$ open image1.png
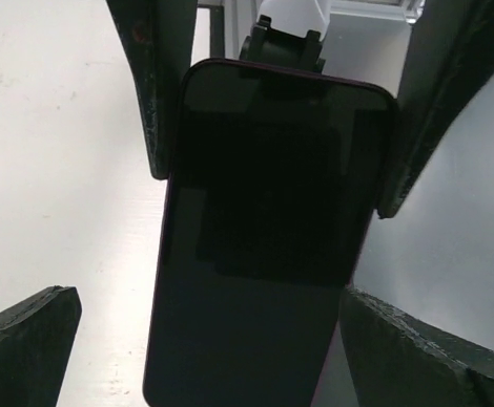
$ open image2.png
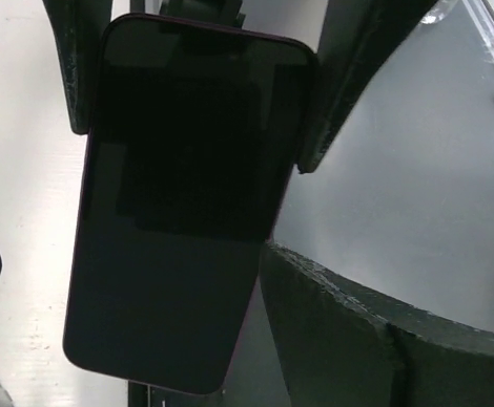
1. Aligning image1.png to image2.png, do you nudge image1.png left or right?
left
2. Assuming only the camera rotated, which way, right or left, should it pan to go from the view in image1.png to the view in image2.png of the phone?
right
